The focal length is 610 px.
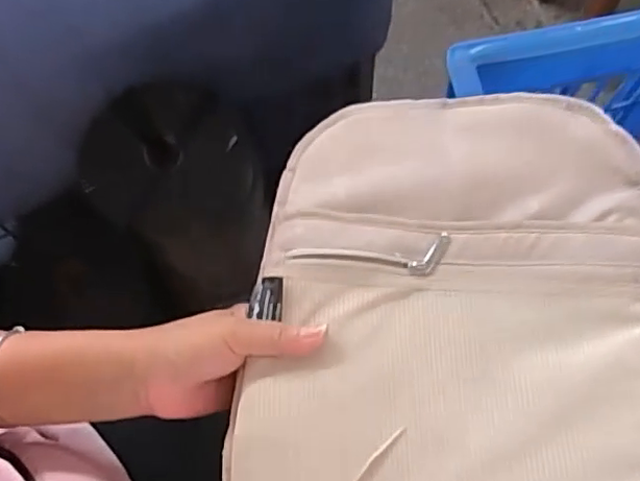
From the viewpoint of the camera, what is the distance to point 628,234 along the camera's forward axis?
0.409 m

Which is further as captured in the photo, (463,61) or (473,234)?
(463,61)

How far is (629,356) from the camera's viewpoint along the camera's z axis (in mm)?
374

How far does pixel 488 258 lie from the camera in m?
0.424

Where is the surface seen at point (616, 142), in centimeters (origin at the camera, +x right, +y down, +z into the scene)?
(21.5, -7.0, 44.2)

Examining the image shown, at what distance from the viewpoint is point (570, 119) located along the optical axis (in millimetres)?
458

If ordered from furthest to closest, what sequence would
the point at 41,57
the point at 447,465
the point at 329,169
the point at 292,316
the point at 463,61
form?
the point at 41,57 → the point at 463,61 → the point at 329,169 → the point at 292,316 → the point at 447,465

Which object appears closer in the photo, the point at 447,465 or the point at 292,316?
the point at 447,465

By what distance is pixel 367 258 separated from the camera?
423 millimetres

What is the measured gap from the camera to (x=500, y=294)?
0.411 m

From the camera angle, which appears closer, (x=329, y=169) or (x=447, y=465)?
(x=447, y=465)

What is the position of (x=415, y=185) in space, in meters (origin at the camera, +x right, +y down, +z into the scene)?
(0.071, -0.040, 0.453)

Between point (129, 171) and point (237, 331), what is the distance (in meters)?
0.361

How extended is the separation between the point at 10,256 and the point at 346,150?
25.29 inches

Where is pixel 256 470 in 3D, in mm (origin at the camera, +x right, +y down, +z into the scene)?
(-39, 145, 375)

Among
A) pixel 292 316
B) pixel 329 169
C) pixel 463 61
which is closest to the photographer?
pixel 292 316

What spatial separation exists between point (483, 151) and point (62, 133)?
45.2 cm

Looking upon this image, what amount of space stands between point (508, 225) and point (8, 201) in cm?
57.5

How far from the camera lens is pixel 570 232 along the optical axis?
420mm

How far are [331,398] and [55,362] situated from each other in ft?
0.580

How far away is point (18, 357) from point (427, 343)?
10.39 inches

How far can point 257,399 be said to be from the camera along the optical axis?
0.388m

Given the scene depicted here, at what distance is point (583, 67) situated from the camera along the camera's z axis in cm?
56.3
